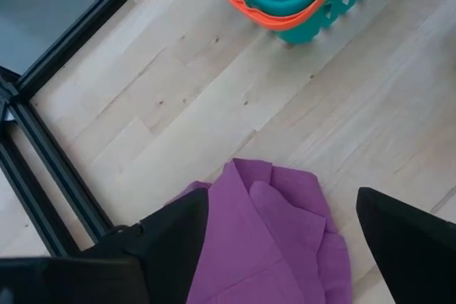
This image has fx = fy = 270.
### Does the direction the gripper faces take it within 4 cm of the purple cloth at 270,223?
No.

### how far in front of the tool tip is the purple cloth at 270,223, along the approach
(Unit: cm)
About 10.7 cm.

